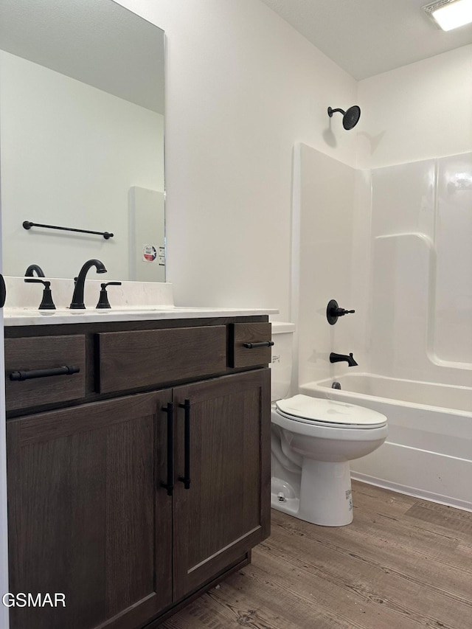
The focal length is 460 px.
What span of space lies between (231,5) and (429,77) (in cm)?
143

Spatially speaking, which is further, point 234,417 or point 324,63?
point 324,63

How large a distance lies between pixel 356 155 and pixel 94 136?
210 centimetres

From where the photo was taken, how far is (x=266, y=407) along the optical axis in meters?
1.58

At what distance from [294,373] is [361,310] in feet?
2.76

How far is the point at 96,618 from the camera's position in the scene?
1.04 m

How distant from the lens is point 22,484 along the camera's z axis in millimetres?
900

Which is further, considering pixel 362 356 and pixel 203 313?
pixel 362 356

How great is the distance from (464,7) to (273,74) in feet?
3.28

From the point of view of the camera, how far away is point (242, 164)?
7.38ft

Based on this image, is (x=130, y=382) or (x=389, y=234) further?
(x=389, y=234)

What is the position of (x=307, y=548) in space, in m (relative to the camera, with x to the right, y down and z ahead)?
(0.27, 0.90, 1.79)

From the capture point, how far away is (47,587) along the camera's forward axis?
94 cm

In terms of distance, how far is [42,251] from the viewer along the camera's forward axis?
1.50 m

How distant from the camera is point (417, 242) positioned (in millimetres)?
2910

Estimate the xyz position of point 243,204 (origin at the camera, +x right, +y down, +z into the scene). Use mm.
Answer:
(38, -536, 2260)

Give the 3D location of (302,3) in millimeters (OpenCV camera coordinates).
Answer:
(337, -1572, 2340)

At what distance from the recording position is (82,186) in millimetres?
1618

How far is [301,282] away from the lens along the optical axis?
2.60 meters

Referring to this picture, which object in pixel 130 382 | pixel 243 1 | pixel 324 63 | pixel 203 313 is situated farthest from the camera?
pixel 324 63

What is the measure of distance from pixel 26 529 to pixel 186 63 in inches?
71.4

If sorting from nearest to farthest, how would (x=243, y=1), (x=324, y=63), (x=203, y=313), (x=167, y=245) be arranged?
(x=203, y=313) < (x=167, y=245) < (x=243, y=1) < (x=324, y=63)

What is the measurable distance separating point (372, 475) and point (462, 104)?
2222 mm
